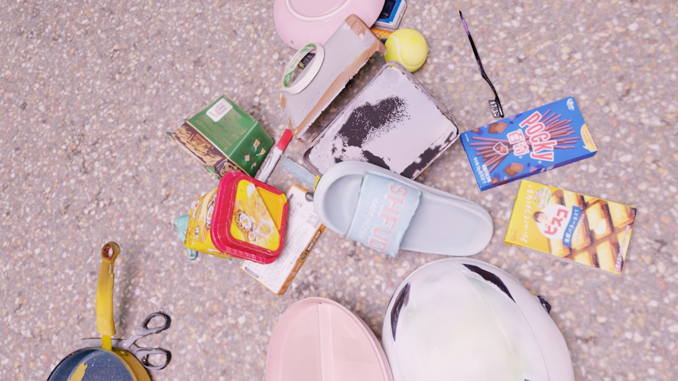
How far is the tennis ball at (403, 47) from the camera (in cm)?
72.7
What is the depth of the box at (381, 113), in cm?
67.0
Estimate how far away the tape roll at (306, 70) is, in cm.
73.4
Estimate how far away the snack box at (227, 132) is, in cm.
74.9
